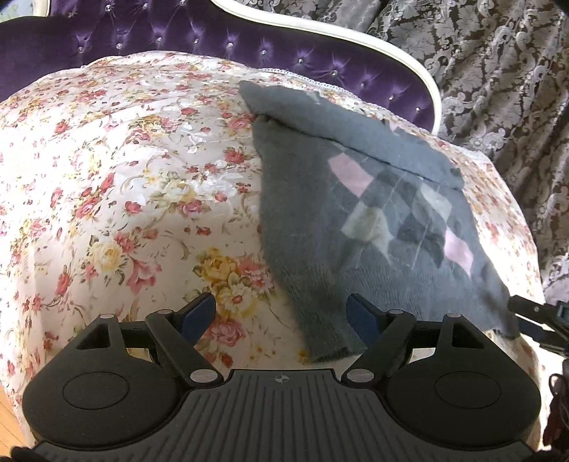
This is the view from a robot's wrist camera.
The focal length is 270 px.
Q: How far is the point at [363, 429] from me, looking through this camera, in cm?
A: 4.2 centimetres.
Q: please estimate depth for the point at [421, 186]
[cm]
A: 32.6 centimetres.
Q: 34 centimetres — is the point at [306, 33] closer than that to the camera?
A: No.
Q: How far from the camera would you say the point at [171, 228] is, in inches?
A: 6.9 inches.
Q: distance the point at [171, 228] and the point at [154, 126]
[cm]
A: 15.3 centimetres.
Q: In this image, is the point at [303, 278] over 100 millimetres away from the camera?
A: Yes.
